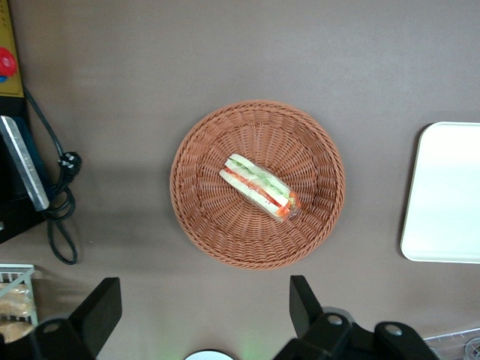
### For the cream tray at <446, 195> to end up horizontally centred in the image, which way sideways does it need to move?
Left.

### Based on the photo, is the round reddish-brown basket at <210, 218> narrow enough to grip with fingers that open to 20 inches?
Yep.

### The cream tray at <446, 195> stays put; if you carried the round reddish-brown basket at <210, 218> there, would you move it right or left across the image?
Right.

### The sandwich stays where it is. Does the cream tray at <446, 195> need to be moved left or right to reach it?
Left.

